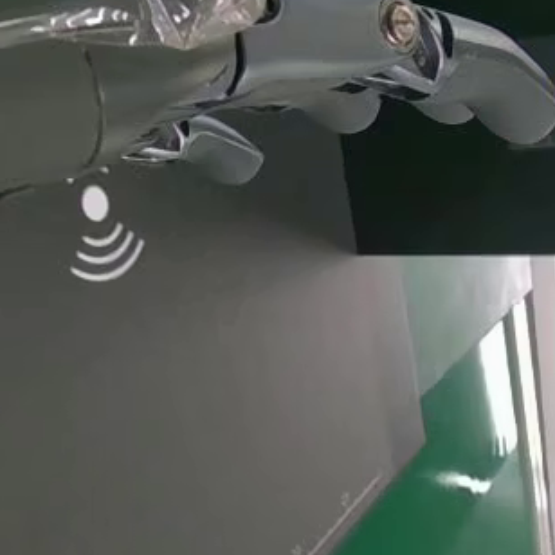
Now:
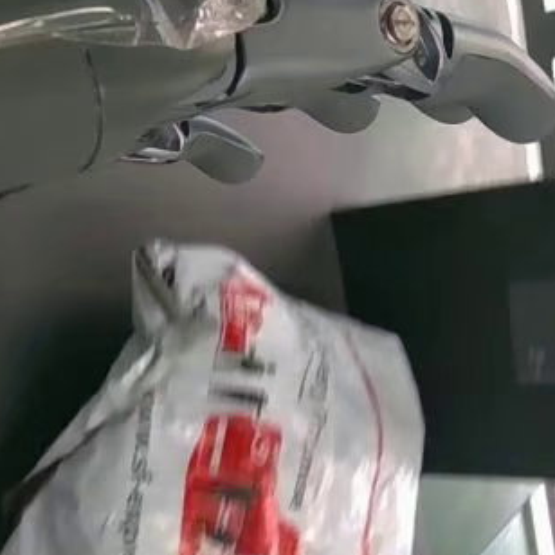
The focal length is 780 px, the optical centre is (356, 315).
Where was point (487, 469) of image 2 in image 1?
[474, 250]
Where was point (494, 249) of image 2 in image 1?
[486, 5]
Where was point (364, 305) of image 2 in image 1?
hidden
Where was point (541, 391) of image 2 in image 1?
[531, 161]
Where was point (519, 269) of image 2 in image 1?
[512, 26]
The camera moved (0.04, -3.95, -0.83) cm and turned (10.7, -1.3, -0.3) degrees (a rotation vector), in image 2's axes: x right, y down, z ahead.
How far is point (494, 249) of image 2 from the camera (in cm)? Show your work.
Match in image 1: (486, 5)
Lens distortion: small
Without the rotation = (486, 5) rotated by (-10.7, 1.3, 0.3) degrees = (498, 164)
Disparity in y = 164 − 249 = -85 px
Pixels from centre = 164 − 315 = -151 px
Depth = (focal length × move down − pixels from centre × move ahead) ÷ disparity = (780 × (-3.95) − (-151) × (-0.83)) ÷ (-85) = (-3081 − 125.33) ÷ (-85) = -3206.33 ÷ (-85) = 37.7 cm
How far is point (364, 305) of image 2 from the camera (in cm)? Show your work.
Match in image 1: hidden, so can't triangulate
Depth by eye ≈ 41.5 cm
